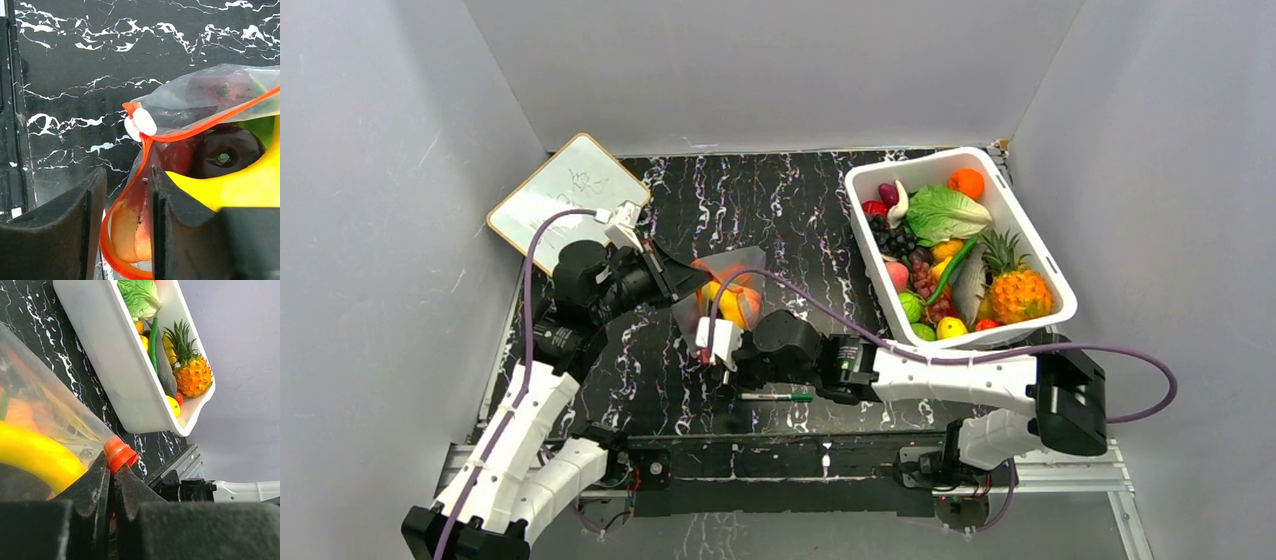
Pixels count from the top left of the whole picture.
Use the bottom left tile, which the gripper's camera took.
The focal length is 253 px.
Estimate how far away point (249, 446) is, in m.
0.764
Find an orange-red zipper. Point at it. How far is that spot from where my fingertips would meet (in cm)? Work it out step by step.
Where the fingertips would meet: pixel (111, 454), depth ≈ 14.9 cm
Orange-red zipper: pixel (120, 454), depth ≈ 12.2 cm
Forward = object depth - fingertip depth = 12.2 - 14.9 = -2.7 cm
Right of the fingertips ≈ 0.5 cm
Down from the fingertips ≈ -0.3 cm
Distance = √(forward² + right² + down²) = √((-2.7)² + 0.5² + (-0.3)²) = 2.8 cm
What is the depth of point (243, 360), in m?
0.708
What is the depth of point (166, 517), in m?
0.033
